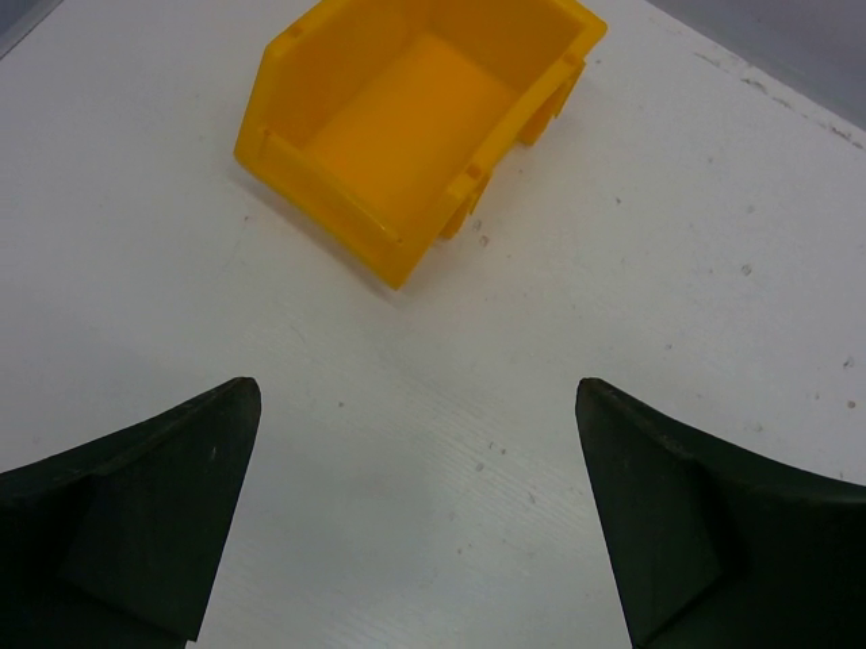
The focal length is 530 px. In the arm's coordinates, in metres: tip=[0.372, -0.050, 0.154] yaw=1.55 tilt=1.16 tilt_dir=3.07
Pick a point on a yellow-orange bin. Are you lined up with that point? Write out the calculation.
Yellow-orange bin: at (389, 104)
Spot straight below the gripper: (388, 458)
Error right in the image ≈ -0.008 m
Error up in the image ≈ 0.224 m
Image right, in the arm's axes = (cos(yaw), sin(yaw)) = (cos(1.55), sin(1.55)) = (0.021, 1.000)
Image up, in the arm's axes = (-sin(yaw), cos(yaw)) = (-1.000, 0.021)
Move = error right · image right + error up · image up = -0.008 · (0.021, 1.000) + 0.224 · (-1.000, 0.021) = (-0.224, -0.003) m
Target = tip + move = (0.372, -0.050) + (-0.224, -0.003) = (0.148, -0.053) m
Length of the move = √((-0.224)² + (-0.003)²) = 0.224 m
Lined up (within 0.02 m)? 0.224 ≥ 0.02, so no
